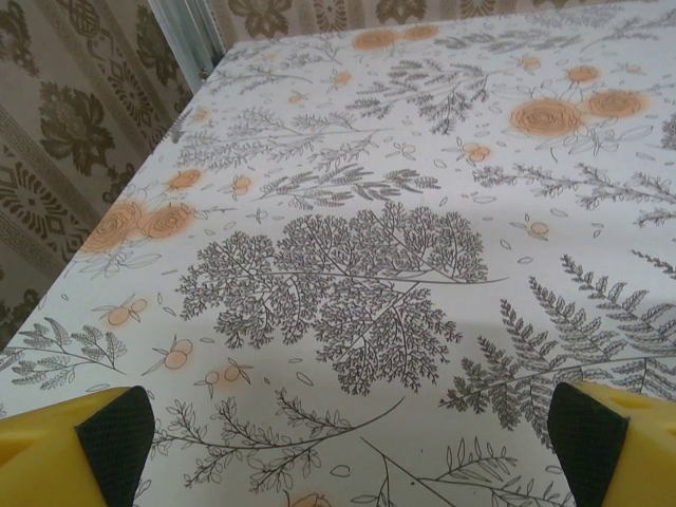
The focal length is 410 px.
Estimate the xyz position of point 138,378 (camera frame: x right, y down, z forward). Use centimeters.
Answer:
(-9.2, 5.7, 18.6)

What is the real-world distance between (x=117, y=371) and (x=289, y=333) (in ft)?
0.27

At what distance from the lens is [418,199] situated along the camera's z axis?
8.87 inches

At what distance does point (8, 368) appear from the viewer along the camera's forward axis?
0.666 feet

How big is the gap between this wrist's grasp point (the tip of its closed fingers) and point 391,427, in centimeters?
6.8

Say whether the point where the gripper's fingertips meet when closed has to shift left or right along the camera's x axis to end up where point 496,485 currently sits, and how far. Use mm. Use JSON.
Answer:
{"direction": "right", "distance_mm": 50}

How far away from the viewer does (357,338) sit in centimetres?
17.8

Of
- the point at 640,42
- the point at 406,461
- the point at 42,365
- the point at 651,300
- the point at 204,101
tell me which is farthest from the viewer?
the point at 204,101

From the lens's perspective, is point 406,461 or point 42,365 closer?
point 406,461

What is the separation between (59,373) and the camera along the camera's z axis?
0.20 meters

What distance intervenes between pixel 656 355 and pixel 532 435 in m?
0.06

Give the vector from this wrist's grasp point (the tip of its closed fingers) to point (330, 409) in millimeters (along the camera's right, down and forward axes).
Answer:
(-6, 26, 67)

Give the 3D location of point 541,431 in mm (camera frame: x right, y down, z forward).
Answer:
(70, 62, 142)

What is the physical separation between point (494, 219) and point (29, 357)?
0.24m

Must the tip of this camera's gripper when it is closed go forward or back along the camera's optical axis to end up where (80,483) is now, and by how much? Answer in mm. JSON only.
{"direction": "back", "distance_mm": 22}

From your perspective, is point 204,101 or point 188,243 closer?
point 188,243

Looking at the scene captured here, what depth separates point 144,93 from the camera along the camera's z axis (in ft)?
1.27

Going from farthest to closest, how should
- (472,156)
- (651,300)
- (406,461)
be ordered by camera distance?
(472,156)
(651,300)
(406,461)

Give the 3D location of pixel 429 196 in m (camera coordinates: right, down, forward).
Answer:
(0.048, -0.031, 0.225)

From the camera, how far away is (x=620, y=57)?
0.907 feet

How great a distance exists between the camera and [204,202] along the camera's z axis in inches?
10.20

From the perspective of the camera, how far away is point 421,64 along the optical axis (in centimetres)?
31.8

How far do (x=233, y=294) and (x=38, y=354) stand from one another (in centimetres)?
10.3

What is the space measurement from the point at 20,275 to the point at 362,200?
0.790 ft

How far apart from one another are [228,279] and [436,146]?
146mm

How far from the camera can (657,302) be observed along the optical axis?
164mm

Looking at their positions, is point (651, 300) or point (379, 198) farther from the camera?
point (379, 198)
